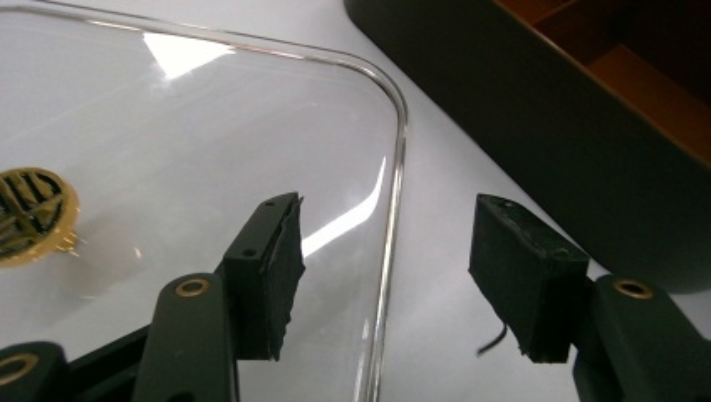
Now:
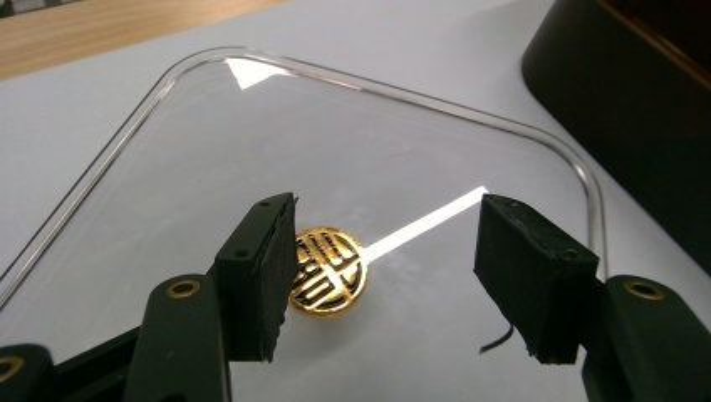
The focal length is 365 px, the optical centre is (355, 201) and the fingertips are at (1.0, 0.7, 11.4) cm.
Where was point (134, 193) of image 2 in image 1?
out of view
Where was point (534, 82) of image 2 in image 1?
[358, 16]
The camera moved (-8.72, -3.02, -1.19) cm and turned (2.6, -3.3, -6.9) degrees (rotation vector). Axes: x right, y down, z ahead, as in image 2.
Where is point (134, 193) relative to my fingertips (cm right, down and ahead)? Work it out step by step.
Match in image 1: out of view, so can't triangulate
Estimated depth: about 17.6 cm
Right of the camera = (x - centre x) * depth / focal length = (134 - 355) * 17.6 / 365 = -10.7 cm
Down from the camera = (y - centre y) * depth / focal length = (193 - 201) * 17.6 / 365 = -0.4 cm
From the fingertips = (right, down, depth) - fingertips = (-10.7, -0.4, 17.6) - (1.0, 0.7, 11.4) = (-11.7, -1.1, 6.2) cm
Between the fingers? no
